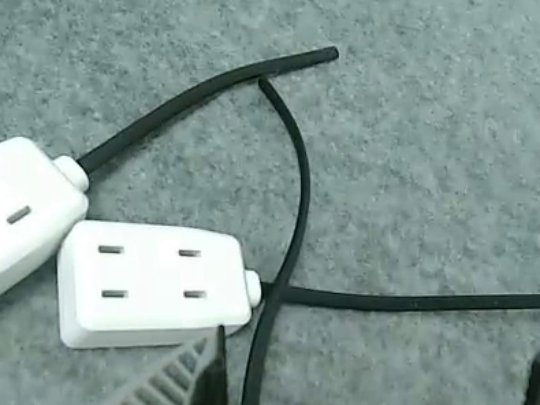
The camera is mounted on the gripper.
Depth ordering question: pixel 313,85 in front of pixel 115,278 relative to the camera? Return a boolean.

False

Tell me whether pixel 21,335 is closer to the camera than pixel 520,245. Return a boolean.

True

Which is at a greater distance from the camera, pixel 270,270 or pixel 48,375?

Pixel 270,270

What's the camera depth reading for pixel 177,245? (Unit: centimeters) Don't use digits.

Seventeen centimetres

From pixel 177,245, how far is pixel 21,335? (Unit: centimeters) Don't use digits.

Five centimetres

